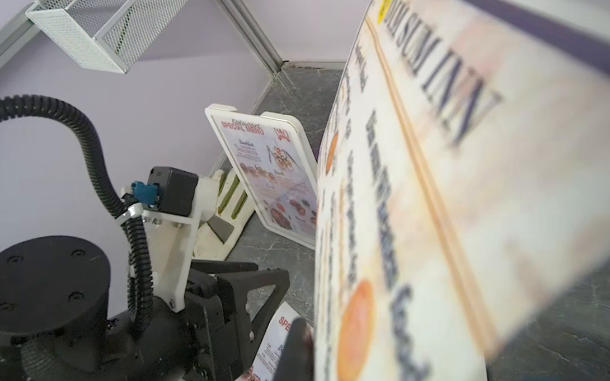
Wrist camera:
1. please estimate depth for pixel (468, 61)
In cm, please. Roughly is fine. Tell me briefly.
Depth: 7 cm.
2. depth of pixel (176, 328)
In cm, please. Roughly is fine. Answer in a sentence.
It's about 27 cm away.
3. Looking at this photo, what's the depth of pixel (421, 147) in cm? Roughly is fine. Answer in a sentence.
That's 7 cm.
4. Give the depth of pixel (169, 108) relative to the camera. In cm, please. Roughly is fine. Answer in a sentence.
I'd say 71 cm.
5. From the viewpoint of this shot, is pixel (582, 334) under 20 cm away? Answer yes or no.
No
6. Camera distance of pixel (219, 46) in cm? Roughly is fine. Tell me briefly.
Roughly 76 cm from the viewpoint.
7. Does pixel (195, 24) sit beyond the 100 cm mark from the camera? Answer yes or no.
No
